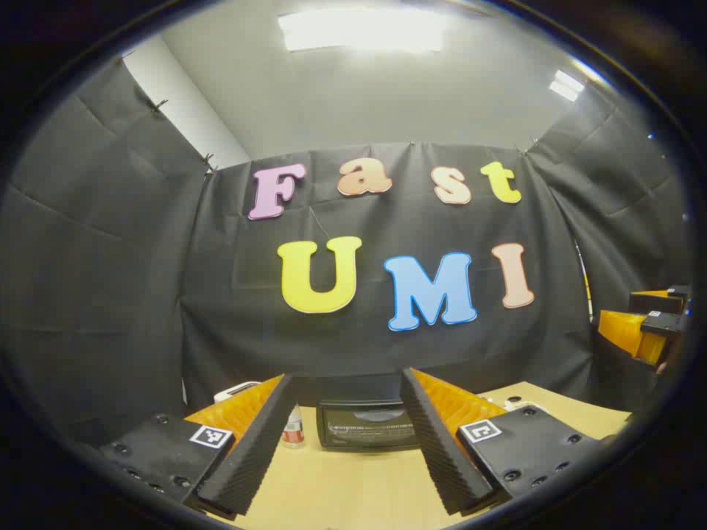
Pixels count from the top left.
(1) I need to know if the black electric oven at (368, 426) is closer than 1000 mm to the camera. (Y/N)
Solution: Y.
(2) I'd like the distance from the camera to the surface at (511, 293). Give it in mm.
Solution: 867 mm.
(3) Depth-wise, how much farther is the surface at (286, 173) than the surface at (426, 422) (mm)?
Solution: 1138 mm.
